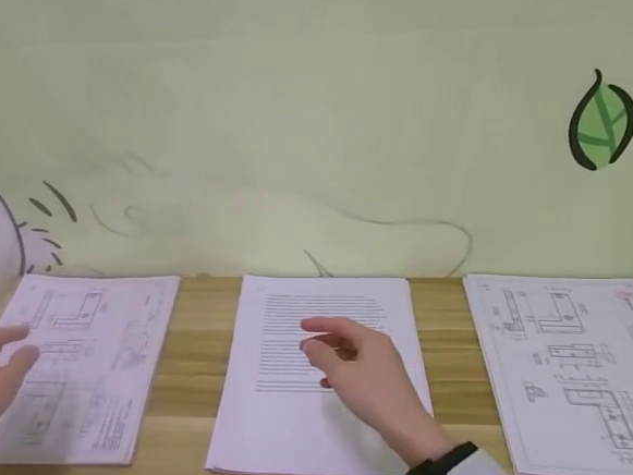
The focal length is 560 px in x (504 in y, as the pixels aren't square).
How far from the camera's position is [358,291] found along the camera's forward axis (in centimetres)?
72.2

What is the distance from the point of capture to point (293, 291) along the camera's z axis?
0.721 meters

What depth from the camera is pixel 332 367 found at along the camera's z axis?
44.9 centimetres

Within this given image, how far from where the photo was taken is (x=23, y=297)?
715mm

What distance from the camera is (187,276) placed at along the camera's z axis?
0.754 m

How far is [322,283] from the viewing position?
738 mm

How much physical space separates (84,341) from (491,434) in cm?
46.7

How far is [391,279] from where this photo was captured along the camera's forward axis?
0.748 metres

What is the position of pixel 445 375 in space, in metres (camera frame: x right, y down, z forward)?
(0.155, 0.187, 0.690)

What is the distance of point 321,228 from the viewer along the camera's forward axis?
2.321 feet

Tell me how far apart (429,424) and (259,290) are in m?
0.353

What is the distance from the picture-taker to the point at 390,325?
2.204 ft

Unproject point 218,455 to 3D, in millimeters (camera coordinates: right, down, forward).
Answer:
(-94, 232, 521)

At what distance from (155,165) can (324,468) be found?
0.410 m

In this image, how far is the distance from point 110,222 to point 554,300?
55.8cm

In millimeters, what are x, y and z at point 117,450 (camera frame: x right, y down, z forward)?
(-195, 232, 526)
